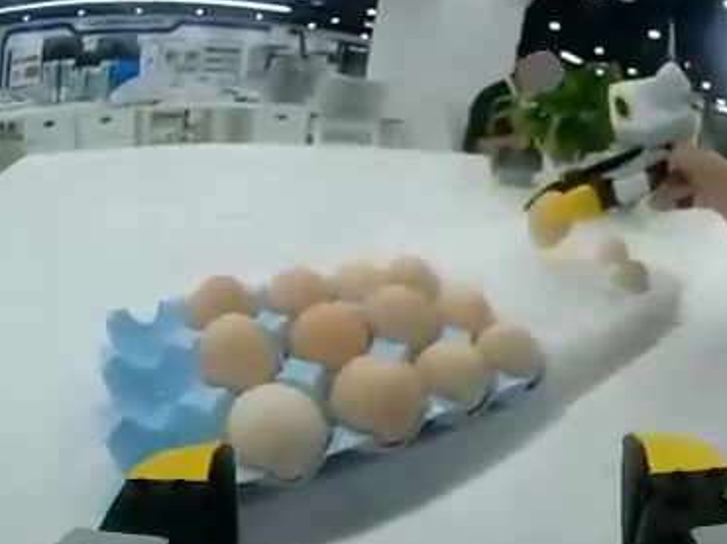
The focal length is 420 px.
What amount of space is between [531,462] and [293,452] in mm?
128

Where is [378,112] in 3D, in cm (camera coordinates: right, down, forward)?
(9.5, -124.7, 311.6)

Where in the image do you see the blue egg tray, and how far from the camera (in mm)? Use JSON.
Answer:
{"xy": [150, 372], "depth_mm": 193}

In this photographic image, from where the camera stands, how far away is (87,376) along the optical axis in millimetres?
212

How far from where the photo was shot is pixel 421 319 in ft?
0.758

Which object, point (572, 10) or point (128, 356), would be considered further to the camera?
point (572, 10)

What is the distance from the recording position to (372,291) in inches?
10.39

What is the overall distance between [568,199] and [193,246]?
36.9 cm

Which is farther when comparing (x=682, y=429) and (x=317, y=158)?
(x=317, y=158)

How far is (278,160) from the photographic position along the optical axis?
2.875 ft

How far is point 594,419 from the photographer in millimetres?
224

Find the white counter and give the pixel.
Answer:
(12, 303)

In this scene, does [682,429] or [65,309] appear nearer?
[682,429]

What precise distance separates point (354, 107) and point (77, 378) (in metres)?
3.145

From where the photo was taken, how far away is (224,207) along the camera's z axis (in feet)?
1.779

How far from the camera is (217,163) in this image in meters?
0.784

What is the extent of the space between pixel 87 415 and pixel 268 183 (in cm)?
54.5

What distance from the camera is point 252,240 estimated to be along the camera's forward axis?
0.442 m

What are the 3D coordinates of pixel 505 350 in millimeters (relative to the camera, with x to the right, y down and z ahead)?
(74, 42, 208)
